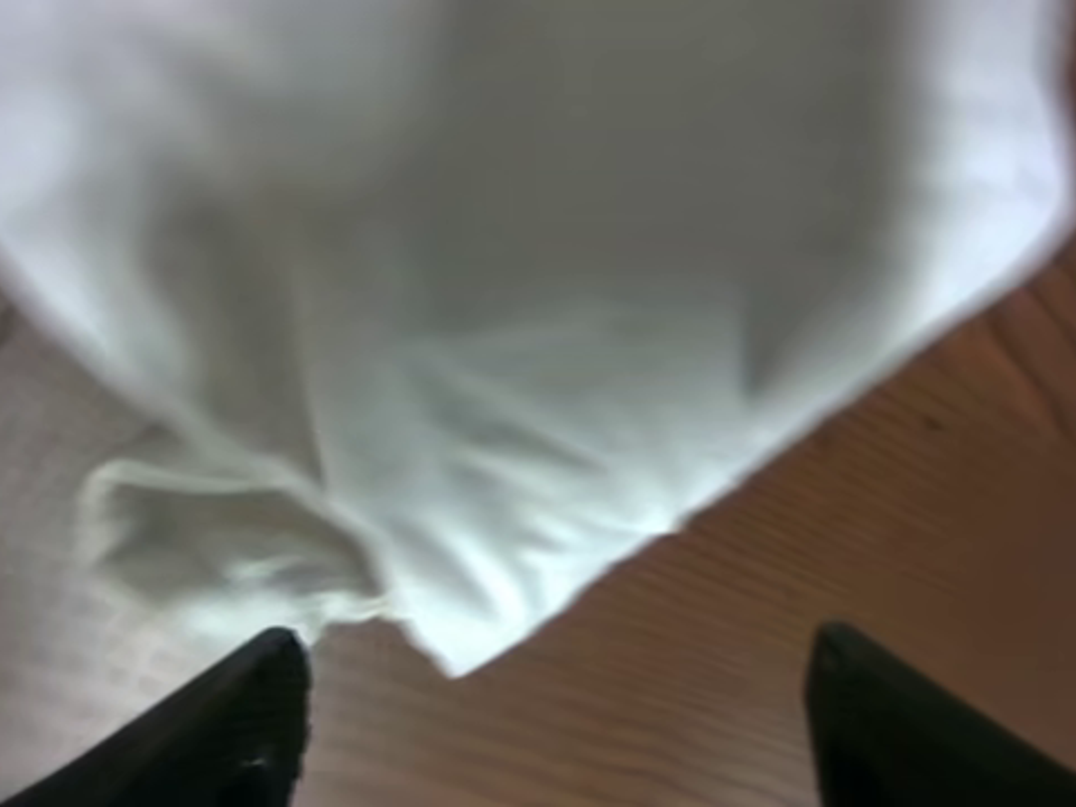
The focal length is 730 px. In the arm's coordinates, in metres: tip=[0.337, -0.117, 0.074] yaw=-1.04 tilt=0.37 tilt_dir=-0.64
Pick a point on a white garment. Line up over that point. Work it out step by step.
White garment: pixel (487, 256)
Spot straight below the gripper: (417, 444)
Offset right in the picture ≈ 0.018 m
Offset up in the picture ≈ 0.043 m
Picture right, in the arm's axes = (cos(yaw), sin(yaw)) = (cos(-1.04), sin(-1.04)) = (0.506, -0.862)
Picture up, in the arm's axes = (-sin(yaw), cos(yaw)) = (0.862, 0.506)
Move = offset right × picture right + offset up × picture up = 0.018 × (0.506, -0.862) + 0.043 × (0.862, 0.506) = (0.046, 0.006) m
Goal = tip + move = (0.337, -0.117) + (0.046, 0.006) = (0.383, -0.111) m
Distance to move = √(0.046² + 0.006²) = 0.046 m
Already lined up (within 0.02 m)? 0.046 ≥ 0.02, so no
